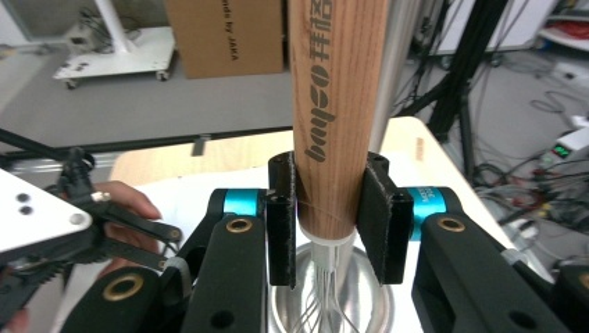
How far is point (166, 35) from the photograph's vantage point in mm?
2130

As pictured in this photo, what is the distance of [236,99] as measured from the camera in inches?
68.36

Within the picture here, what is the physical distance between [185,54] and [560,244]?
6.487 ft

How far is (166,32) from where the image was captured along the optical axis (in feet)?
7.063

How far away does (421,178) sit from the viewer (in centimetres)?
50.2

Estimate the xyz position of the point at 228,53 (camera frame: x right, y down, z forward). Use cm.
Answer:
(-39.2, -67.0, 179.3)

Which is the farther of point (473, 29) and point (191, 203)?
point (473, 29)

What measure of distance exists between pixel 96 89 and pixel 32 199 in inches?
79.97

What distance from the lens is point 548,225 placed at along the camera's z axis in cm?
114.1

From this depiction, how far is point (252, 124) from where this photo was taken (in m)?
1.585

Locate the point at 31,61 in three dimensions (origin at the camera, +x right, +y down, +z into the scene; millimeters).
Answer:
(-1818, -721, 2073)

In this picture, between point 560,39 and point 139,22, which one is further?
point 139,22

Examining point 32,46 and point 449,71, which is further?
point 32,46

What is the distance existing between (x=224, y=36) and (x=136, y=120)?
672mm

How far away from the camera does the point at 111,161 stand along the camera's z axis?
1.367 metres

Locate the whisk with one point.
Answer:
(338, 104)

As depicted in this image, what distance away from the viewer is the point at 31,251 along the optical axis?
176mm

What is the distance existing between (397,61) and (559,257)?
1.314 metres
